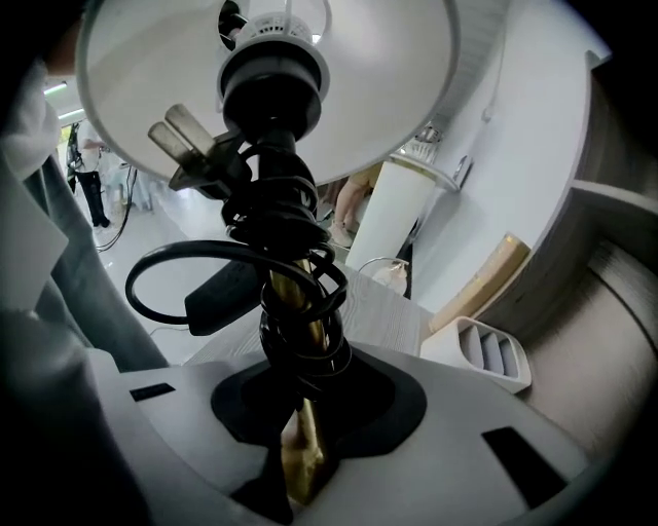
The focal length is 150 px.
Q1. Work out how far the spot at pixel (381, 306) is from the camera's viewpoint.
A1. About 28.9 centimetres.

Q2. What's nearer the camera in this picture, the spot at pixel (427, 327) or the spot at pixel (402, 275)?
A2. The spot at pixel (427, 327).

Q3. Depth of the spot at pixel (389, 322) from the viewer?
A3. About 26.4 centimetres.

Q4. Is it the case that the spot at pixel (396, 183) lies farther from the camera than the spot at pixel (454, 265)?
A4. Yep.

Q5. Let me know the depth of the spot at pixel (340, 241).
A5. About 131.9 centimetres.

Q6. Judging from the image, how far is the spot at pixel (454, 265) from the spot at pixel (381, 306)?
A6. About 51.8 centimetres.

